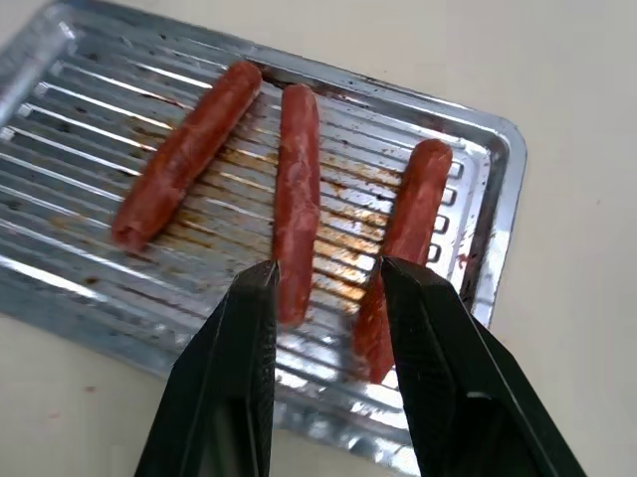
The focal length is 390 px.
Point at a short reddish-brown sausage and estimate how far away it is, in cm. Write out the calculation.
Location: (297, 196)
Edge pixels: (275, 204), (319, 205)
Size in the image = √((319 - 275)² + (205 - 204)²) = 44 px
Real size ≈ 1.6 cm
Depth = focal length × real size / size in the image = 390 × 1.6 / 44 = 14.2 cm
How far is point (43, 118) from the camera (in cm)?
17.0
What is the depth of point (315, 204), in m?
0.15
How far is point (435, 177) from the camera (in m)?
0.15
